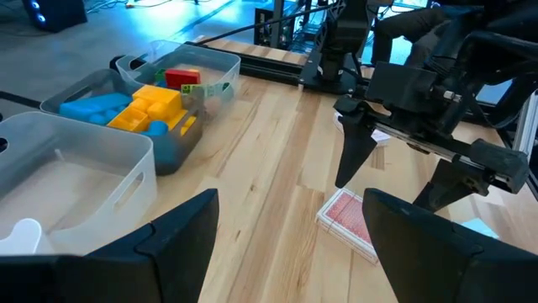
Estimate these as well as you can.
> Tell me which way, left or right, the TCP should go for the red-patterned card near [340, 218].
right
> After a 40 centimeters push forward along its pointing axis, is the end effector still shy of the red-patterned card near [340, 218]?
No.
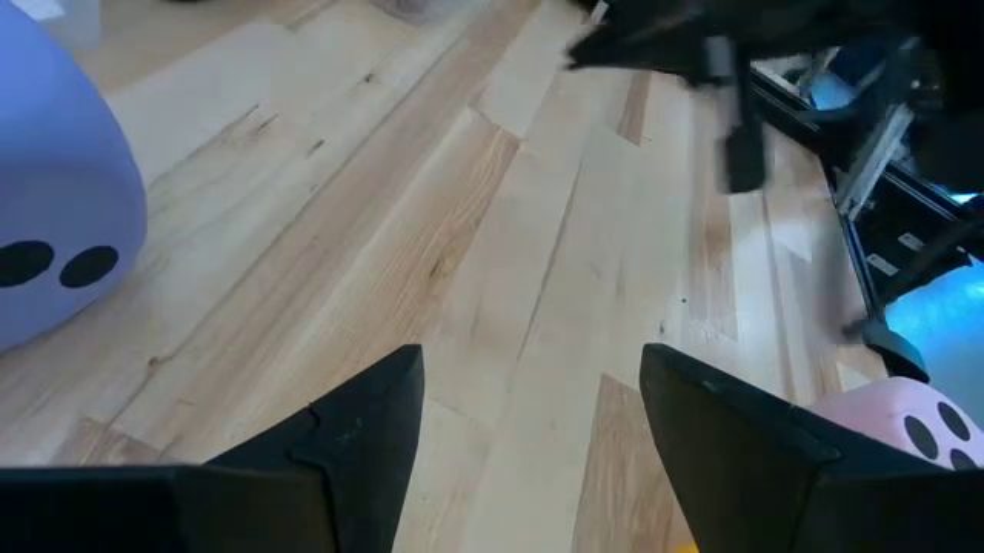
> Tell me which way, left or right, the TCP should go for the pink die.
right
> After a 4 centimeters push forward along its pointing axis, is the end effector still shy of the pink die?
Yes.
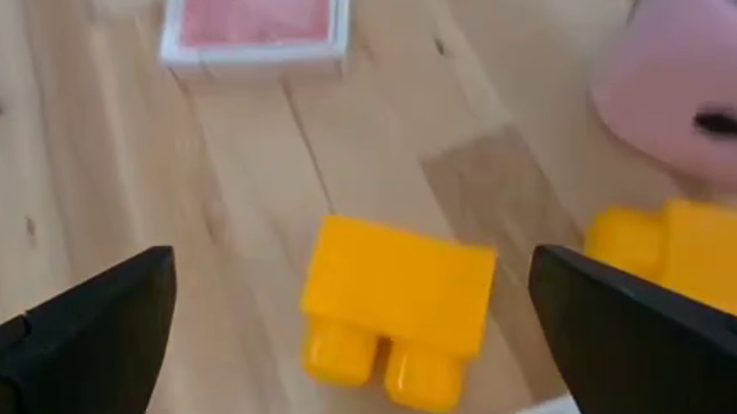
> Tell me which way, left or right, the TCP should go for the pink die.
right
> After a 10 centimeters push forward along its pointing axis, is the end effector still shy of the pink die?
No.
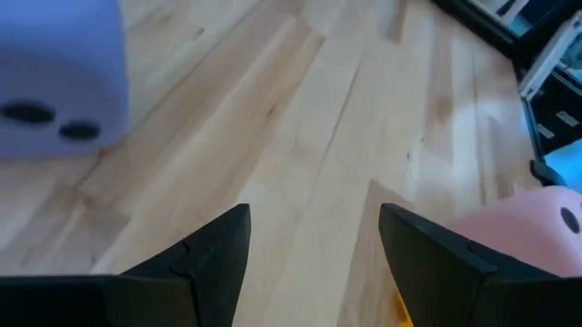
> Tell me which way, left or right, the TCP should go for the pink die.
right
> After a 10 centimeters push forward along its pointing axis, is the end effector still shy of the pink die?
No.
